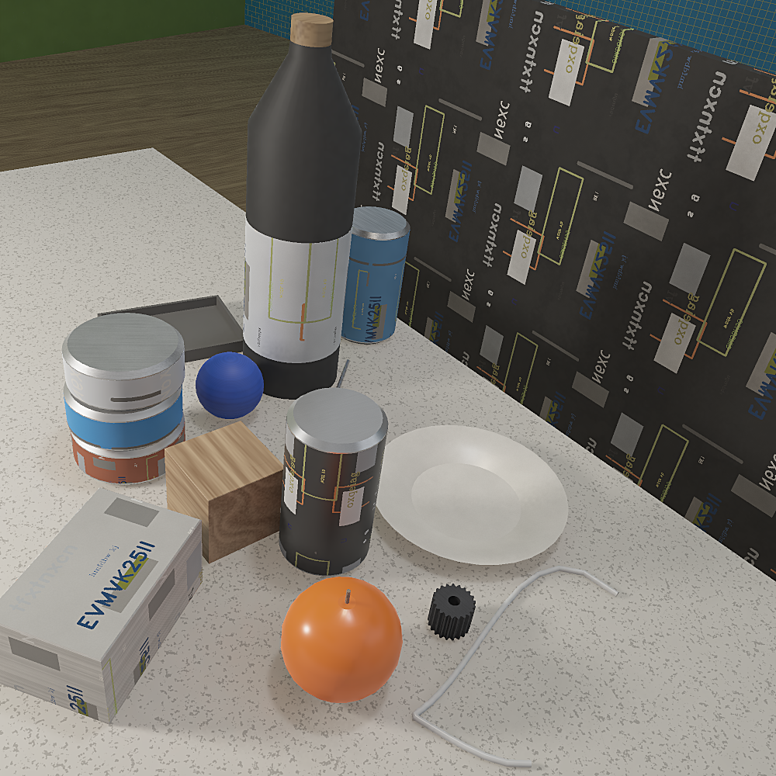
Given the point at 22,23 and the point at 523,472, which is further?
the point at 22,23

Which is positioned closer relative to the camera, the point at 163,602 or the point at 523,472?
the point at 163,602

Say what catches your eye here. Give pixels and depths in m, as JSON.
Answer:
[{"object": "cube", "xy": [226, 488], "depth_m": 0.551}]

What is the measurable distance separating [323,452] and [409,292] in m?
0.86

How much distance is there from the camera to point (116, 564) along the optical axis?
1.605 ft

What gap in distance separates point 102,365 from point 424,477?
10.37 inches

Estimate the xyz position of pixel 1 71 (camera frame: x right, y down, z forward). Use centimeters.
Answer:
(-168.1, -137.7, 357.8)

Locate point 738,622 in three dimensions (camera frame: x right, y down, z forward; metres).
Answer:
(0.252, 0.169, 0.591)

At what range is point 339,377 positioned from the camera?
774 mm

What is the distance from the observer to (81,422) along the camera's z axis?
59.1cm

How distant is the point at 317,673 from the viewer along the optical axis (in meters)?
0.47

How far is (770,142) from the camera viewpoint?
839 mm

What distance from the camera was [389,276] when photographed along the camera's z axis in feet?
2.56

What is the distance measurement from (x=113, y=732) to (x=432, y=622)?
206 millimetres

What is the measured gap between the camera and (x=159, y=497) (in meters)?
0.62

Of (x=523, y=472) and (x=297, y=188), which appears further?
(x=523, y=472)

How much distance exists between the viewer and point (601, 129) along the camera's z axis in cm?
98.0

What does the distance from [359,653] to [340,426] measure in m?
0.14
